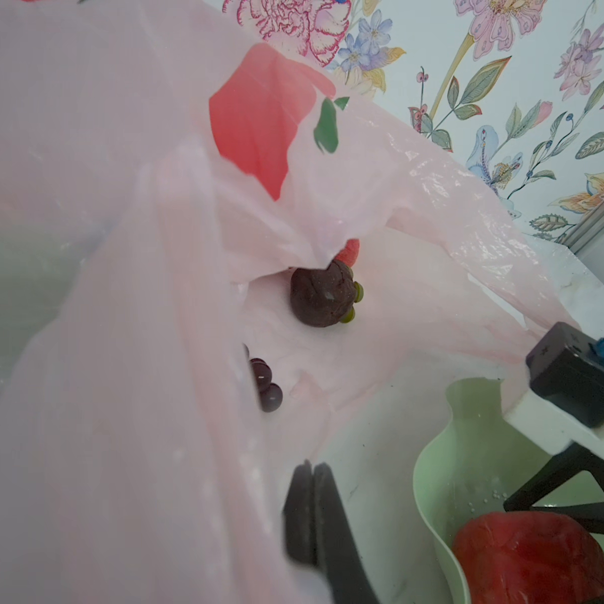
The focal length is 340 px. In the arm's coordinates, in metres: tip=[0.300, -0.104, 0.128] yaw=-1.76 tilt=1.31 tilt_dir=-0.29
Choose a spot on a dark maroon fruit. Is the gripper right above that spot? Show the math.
Dark maroon fruit: at (323, 290)
Spot straight below the gripper: (224, 580)
Gap right in the picture ~ 0.041 m
Gap up in the picture ~ 0.170 m
Picture right, in the arm's axes = (cos(yaw), sin(yaw)) = (cos(-1.76), sin(-1.76)) = (-0.188, -0.982)
Picture up, in the arm's axes = (-sin(yaw), cos(yaw)) = (0.982, -0.188)
Move = gap right * picture right + gap up * picture up = 0.041 * (-0.188, -0.982) + 0.170 * (0.982, -0.188) = (0.159, -0.072) m
Goal = tip + move = (0.300, -0.104) + (0.159, -0.072) = (0.459, -0.176) m
Length of the move = sqrt(0.159**2 + (-0.072)**2) = 0.175 m
Lined up (within 0.02 m)? 0.175 >= 0.02, so no
